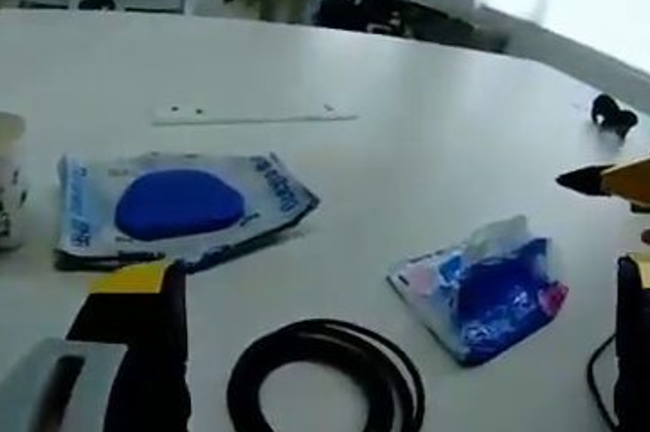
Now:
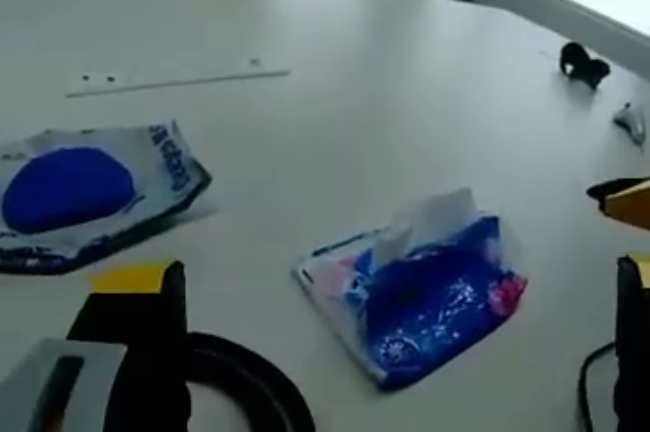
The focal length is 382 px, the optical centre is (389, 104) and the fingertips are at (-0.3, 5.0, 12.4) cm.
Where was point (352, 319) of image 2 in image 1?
[443, 308]
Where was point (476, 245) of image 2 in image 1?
[528, 260]
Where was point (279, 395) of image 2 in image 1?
[388, 367]
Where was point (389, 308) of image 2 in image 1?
[470, 302]
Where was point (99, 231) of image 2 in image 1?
[219, 241]
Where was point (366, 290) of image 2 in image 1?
[458, 283]
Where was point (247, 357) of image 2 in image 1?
[359, 339]
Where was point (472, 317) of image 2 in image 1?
[527, 315]
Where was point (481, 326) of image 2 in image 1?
[535, 322]
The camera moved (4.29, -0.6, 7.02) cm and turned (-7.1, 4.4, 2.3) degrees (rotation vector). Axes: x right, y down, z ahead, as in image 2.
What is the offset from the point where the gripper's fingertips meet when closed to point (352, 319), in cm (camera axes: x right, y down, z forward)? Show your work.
In image 1: (443, 308)
Lens distortion: noticeable, but triangulation still works here
With the camera's turn undone = (443, 308) rotated by (7.1, -4.4, -2.3) degrees = (418, 248)
Shift in y = 248 - 319 = -71 px
Pixels from centre = 248 - 104 = 144 px
Depth = (focal length * move down - pixels from centre * move ahead) / shift = (382 * (-0.6) - 144 * 7.02) / (-71) = (-229.2 - 1010.88) / (-71) = -1240.08 / (-71) = 17.5 cm
Right of the camera: about -1.9 cm
Down from the camera: about 11.1 cm
Offset = (right, down, depth) - fingertips = (-1.9, 11.1, 17.5) - (-0.3, 5.0, 12.4) = (-1.6, 6.1, 5.1) cm
Would the fingertips close on that exact spot? no
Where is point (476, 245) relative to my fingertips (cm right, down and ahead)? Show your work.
In image 1: (528, 260)
Lens distortion: too large to triangulate
Depth: about 25.1 cm
Right of the camera: about 6.1 cm
Down from the camera: about 9.9 cm
Offset = (right, down, depth) - fingertips = (6.1, 9.9, 25.1) - (-0.3, 5.0, 12.4) = (6.4, 4.9, 12.7) cm
Would the fingertips close on that exact spot? no
